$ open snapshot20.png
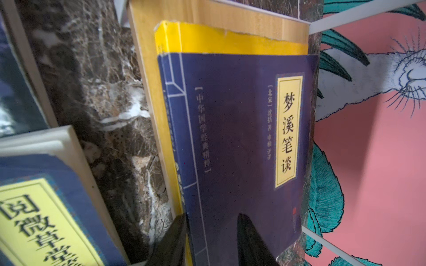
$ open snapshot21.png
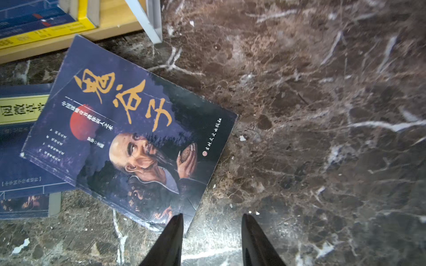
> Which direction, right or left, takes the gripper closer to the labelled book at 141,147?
Left
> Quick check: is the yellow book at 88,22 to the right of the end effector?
No
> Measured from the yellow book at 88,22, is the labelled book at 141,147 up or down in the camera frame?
Down
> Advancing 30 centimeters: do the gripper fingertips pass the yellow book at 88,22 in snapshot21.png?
Yes
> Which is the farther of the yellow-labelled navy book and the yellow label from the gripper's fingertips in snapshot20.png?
The yellow label
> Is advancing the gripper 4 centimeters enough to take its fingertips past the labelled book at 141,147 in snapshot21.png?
No
